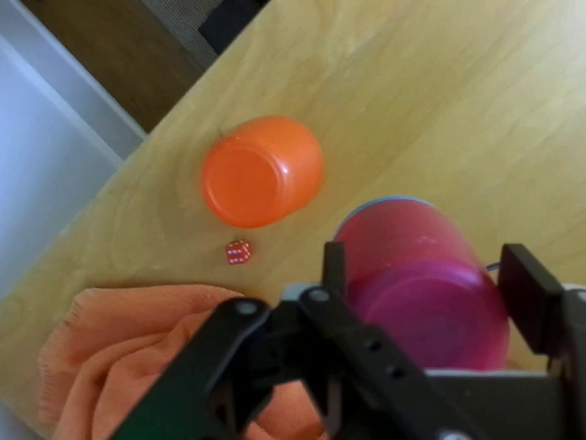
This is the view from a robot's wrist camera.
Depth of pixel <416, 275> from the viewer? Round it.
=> 0.15 metres
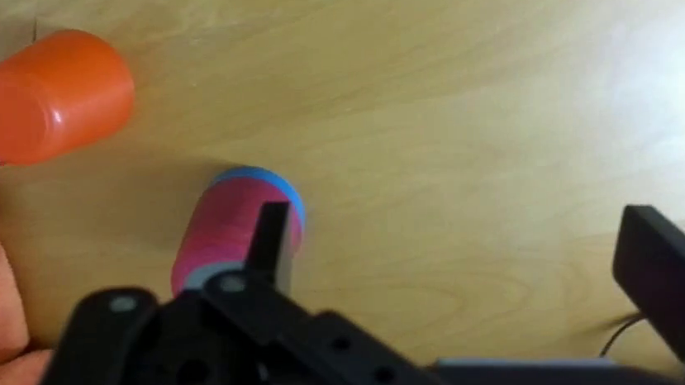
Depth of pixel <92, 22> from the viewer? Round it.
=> 0.40 metres
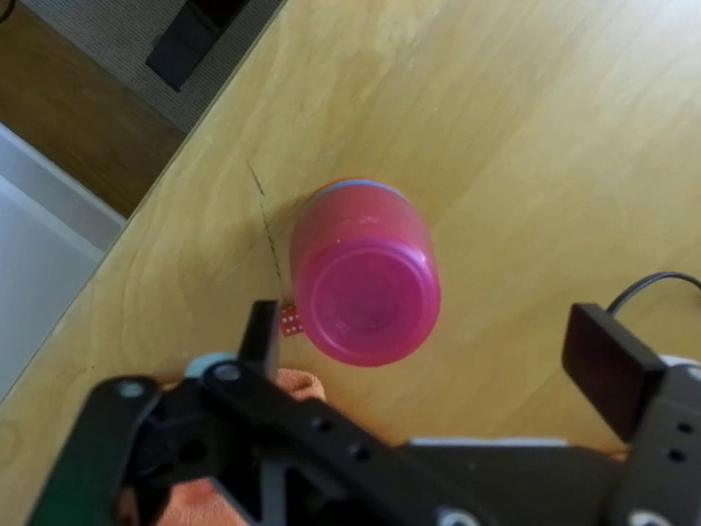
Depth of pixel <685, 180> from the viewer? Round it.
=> 0.32 metres
